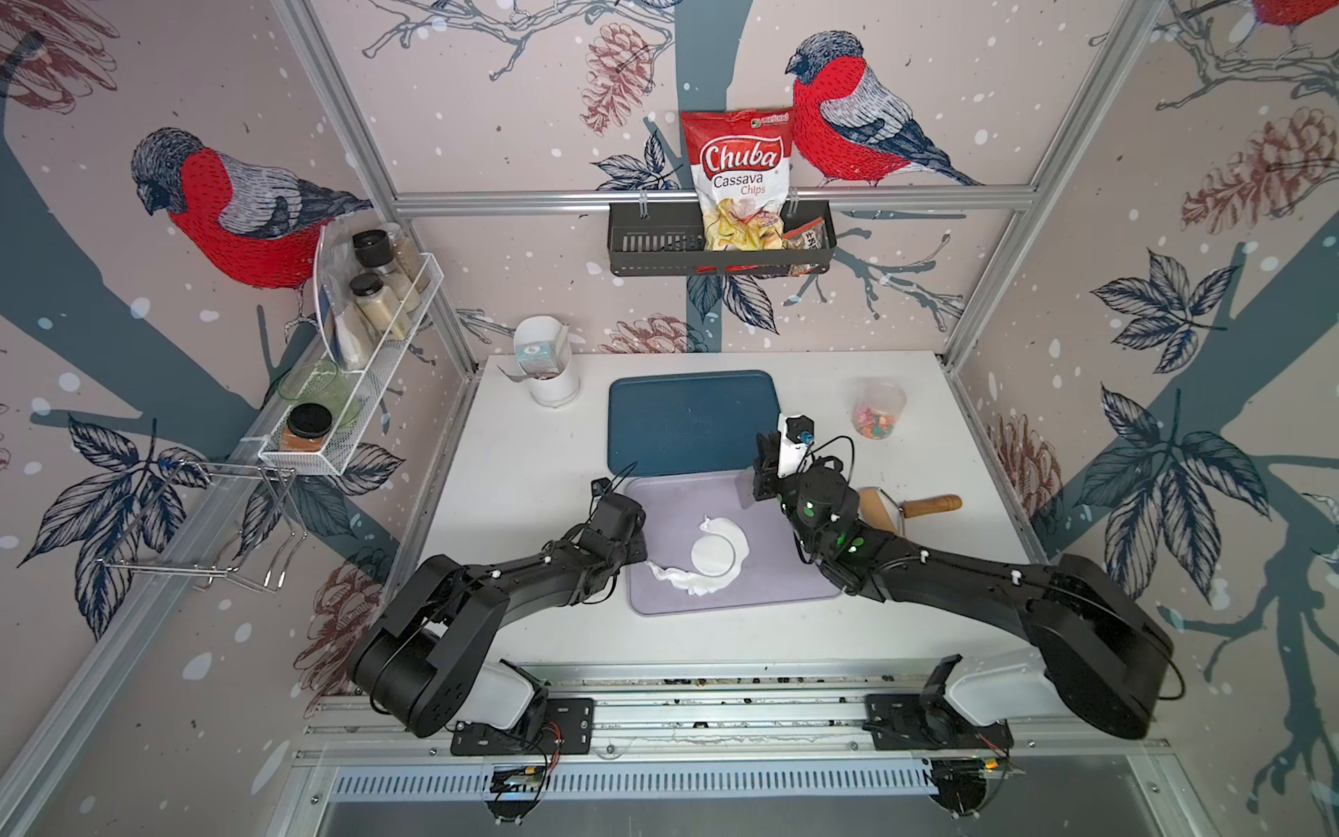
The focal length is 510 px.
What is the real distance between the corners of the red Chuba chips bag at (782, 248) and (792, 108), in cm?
21.2
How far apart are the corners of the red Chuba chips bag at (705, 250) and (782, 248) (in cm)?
13.4
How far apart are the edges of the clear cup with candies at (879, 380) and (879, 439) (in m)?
0.13
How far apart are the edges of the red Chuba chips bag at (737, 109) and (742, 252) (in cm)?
21.8
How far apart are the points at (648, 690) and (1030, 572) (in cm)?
56.9
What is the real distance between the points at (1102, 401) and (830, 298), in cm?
54.2
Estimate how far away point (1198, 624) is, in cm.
68.4
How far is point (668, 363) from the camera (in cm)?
125.0
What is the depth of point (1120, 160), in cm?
78.8
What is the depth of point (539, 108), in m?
0.85
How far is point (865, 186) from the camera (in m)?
0.96
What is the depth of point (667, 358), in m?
1.25
